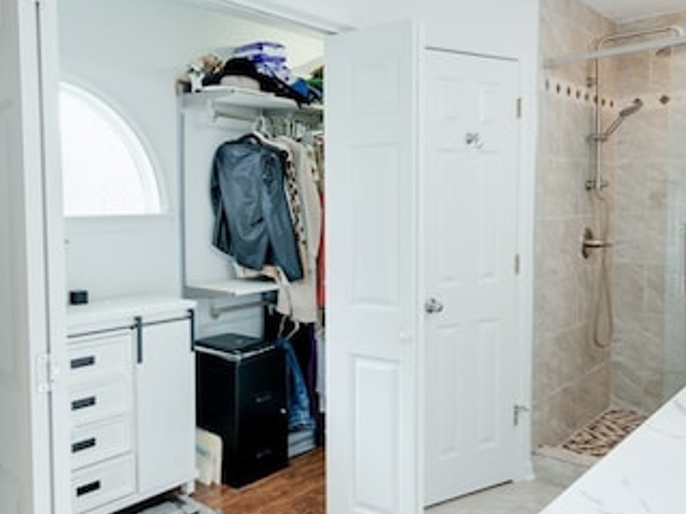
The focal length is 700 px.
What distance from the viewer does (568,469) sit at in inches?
133

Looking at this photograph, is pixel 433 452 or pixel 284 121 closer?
pixel 433 452

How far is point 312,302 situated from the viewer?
3703 millimetres

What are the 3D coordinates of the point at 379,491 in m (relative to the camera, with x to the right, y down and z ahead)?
(0.13, 0.86, 2.51)

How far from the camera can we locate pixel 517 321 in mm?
3400

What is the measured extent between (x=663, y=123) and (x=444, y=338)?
6.51 ft

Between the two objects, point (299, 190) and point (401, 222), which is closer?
point (401, 222)

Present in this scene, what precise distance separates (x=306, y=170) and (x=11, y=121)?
2502mm

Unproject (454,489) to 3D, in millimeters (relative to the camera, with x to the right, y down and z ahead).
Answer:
(512, 1077, 3180)

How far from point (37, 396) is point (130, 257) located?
2.07m

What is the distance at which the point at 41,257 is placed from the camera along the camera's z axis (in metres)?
1.28

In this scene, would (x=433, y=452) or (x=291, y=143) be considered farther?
(x=291, y=143)

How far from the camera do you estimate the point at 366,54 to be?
8.32 ft

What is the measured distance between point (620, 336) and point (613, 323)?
0.09 m

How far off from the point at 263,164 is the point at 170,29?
31.0 inches

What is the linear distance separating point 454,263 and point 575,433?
1445mm

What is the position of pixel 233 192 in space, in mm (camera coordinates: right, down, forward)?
(-572, -325, 3611)

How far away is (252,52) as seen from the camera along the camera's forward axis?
344 centimetres

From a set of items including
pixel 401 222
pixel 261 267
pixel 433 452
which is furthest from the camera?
pixel 261 267

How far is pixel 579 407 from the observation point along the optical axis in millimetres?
3967

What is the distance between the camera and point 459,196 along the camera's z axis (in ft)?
10.3

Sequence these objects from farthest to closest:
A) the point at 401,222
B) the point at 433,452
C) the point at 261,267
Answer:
the point at 261,267, the point at 433,452, the point at 401,222

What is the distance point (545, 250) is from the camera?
11.7ft
